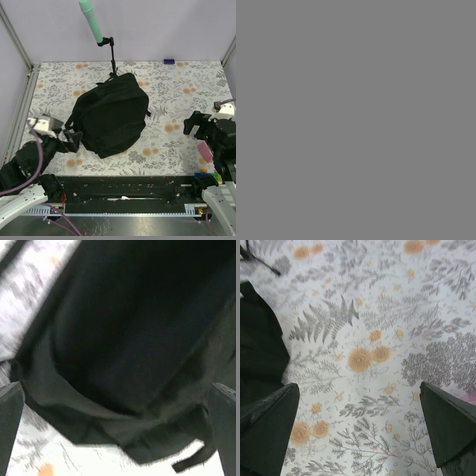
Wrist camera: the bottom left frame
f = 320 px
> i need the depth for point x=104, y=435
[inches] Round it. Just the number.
15
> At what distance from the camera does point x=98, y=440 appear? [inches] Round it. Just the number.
15
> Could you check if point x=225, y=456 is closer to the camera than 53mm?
nope
